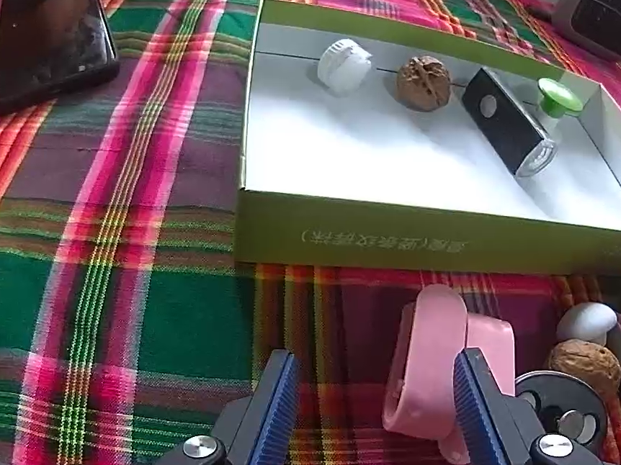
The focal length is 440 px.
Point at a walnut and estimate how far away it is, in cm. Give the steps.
Pixel: (421, 82)
Opposite edges: (396, 83), (450, 83)
Size in pixels = 450 − 396 = 54 px
Actual size ≈ 2.9 cm
Depth = focal length × actual size ÷ size in pixels = 440 × 2.9 ÷ 54 = 23.6 cm
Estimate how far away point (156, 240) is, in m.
0.146
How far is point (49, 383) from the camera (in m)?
0.105
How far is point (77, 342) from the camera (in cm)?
11.6
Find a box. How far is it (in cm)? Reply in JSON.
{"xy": [357, 179], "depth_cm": 19.1}
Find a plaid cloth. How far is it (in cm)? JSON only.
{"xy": [24, 293], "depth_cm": 11.7}
